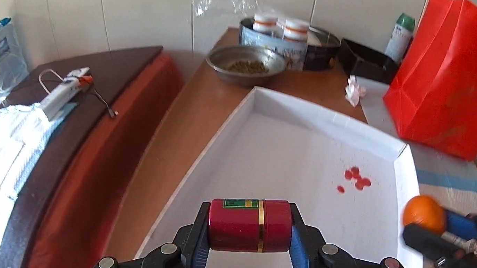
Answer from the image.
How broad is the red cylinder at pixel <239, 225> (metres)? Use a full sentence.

For the red cylinder at pixel <239, 225>, the width is 0.027 metres.

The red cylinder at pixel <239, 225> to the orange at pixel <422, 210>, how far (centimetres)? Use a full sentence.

As the crow flies, the red cylinder at pixel <239, 225> to the orange at pixel <422, 210> is 12.3 centimetres.

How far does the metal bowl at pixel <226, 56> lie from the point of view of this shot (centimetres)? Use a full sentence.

The metal bowl at pixel <226, 56> sits 40.2 centimetres from the camera.

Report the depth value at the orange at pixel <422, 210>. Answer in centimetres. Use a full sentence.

Looking through the camera, the orange at pixel <422, 210> is about 10.6 centimetres away.

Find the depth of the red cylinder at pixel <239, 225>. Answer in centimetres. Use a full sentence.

From where the picture was taken, the red cylinder at pixel <239, 225> is about 9.7 centimetres away.

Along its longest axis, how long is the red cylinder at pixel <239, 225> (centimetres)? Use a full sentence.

From one end to the other, the red cylinder at pixel <239, 225> is roughly 3.9 centimetres.

